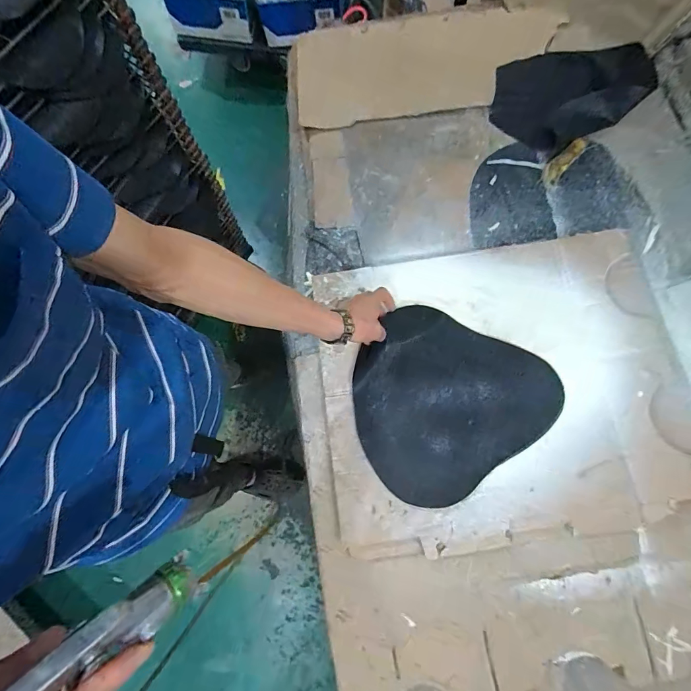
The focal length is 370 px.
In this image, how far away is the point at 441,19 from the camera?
850mm

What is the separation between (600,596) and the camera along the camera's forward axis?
57.0cm

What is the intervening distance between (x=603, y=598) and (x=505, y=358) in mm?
402

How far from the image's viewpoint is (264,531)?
127.2 centimetres

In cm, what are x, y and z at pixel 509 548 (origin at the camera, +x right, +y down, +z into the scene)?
(26.5, 32.6, 58.3)

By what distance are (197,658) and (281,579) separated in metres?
0.329

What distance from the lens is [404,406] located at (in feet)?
2.090

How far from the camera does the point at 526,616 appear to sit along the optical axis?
563 millimetres

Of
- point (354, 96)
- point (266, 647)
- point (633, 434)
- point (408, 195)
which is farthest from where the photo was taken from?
point (266, 647)

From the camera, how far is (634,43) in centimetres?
74.4

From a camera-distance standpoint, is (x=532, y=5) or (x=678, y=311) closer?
(x=678, y=311)

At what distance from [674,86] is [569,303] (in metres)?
0.539

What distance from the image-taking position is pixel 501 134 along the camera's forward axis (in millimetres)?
762

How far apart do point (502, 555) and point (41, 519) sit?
1.978 feet

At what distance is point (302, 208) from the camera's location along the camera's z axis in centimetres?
79.3

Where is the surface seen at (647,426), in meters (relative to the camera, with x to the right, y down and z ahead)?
(0.515, 0.137, 0.613)

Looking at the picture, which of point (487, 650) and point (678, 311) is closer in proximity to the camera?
point (487, 650)

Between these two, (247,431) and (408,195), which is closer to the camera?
(408,195)

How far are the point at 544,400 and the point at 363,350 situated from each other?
12.77 inches

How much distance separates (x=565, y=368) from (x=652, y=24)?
79.0 cm

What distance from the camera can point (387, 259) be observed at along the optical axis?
722mm

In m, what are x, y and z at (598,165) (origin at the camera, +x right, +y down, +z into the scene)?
(0.518, -0.367, 0.740)

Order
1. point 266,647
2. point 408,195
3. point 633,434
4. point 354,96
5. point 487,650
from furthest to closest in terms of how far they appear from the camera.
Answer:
point 266,647, point 354,96, point 408,195, point 633,434, point 487,650
